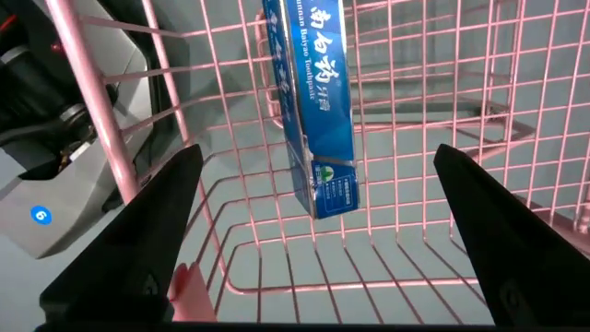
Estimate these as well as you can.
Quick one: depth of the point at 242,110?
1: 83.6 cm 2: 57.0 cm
1
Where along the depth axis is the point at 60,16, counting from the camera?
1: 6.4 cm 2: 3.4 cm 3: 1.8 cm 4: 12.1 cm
4
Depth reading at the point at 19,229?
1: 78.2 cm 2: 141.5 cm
1
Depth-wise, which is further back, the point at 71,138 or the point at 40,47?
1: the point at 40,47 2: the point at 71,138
2
